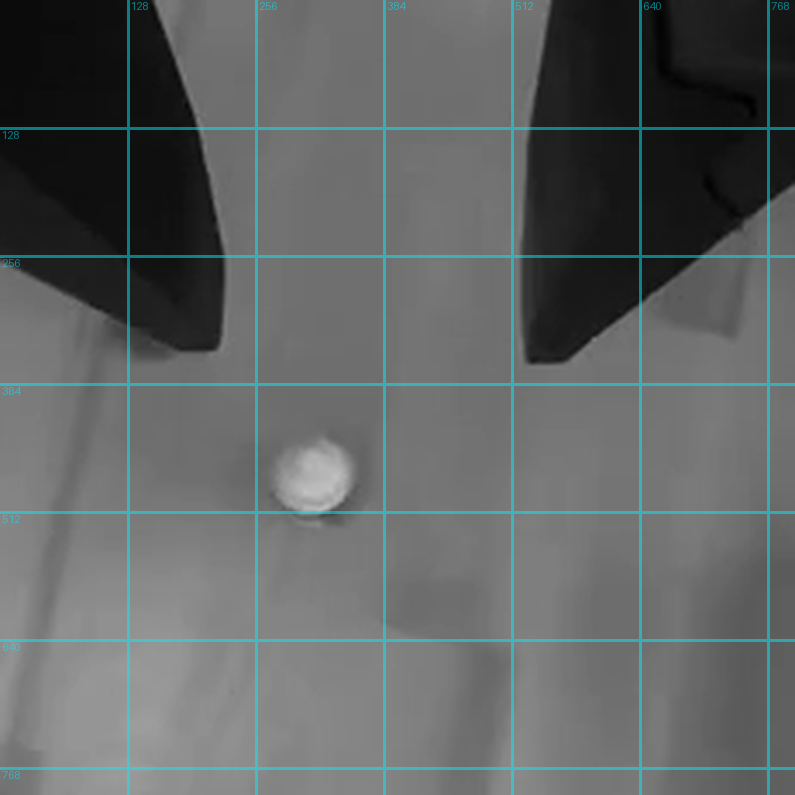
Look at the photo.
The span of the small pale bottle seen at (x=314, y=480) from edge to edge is 0.021 m.
